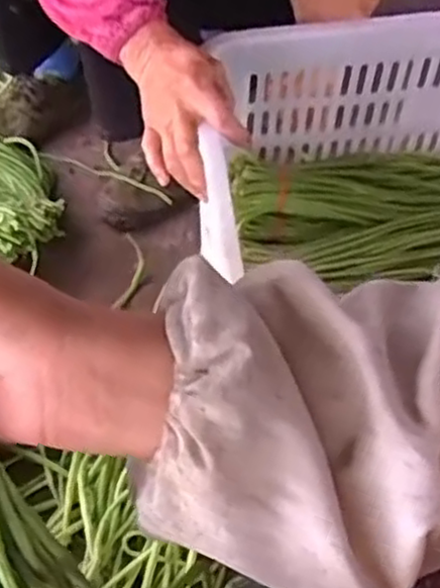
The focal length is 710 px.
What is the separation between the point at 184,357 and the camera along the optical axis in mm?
288

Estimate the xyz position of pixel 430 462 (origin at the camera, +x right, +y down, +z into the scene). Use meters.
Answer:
(0.086, 0.070, 0.293)

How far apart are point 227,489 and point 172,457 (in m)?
0.026

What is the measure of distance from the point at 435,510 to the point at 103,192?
2.932ft

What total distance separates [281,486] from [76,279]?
2.646 ft

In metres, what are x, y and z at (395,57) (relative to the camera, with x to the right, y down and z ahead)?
(0.181, -0.241, 0.824)

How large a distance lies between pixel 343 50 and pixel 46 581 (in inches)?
26.15

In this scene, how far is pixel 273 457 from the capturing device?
0.280 meters

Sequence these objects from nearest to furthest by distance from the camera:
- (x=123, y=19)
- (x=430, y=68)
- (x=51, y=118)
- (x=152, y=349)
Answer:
(x=152, y=349) < (x=123, y=19) < (x=430, y=68) < (x=51, y=118)

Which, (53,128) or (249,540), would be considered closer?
(249,540)

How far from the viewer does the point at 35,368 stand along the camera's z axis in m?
0.281

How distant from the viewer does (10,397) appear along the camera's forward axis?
0.288 m

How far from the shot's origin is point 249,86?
2.678 ft

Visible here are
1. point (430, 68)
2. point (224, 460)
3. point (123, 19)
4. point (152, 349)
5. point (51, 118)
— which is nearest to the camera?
point (224, 460)

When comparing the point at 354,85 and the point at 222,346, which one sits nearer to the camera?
the point at 222,346

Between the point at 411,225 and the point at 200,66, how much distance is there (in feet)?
1.061

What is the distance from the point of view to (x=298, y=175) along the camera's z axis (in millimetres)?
867

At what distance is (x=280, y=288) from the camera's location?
32.6 centimetres

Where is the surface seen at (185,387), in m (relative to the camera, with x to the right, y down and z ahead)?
(-0.014, 0.039, 0.288)

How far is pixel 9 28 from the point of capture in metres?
1.050

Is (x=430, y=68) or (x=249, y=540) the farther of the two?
(x=430, y=68)

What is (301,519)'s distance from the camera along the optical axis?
11.58 inches

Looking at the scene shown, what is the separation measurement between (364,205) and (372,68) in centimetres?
14.6
